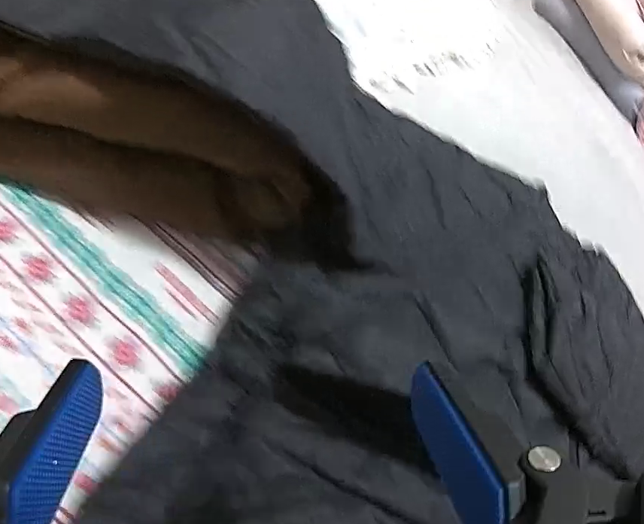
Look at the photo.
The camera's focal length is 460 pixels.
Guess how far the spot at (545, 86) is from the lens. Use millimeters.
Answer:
873 mm
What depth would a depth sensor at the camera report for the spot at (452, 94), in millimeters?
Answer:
566 mm
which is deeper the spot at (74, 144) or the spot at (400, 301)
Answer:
The spot at (400, 301)
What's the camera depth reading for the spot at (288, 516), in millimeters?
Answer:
182 mm
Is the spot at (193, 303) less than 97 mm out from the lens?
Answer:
No
